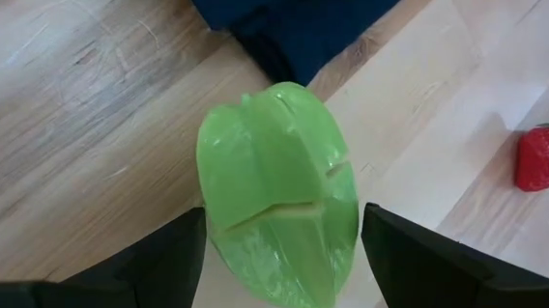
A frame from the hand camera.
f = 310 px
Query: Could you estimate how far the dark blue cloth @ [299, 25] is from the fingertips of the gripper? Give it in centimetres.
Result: 7.0 centimetres
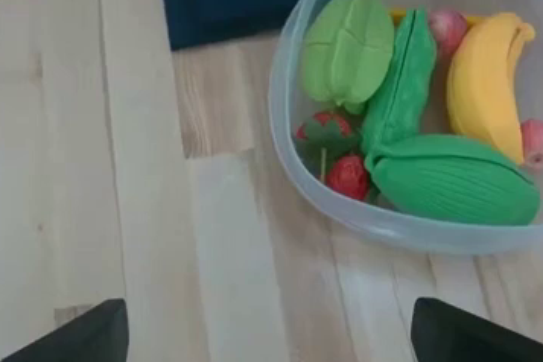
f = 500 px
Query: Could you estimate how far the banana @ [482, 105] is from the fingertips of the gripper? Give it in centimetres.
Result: 22.2 centimetres
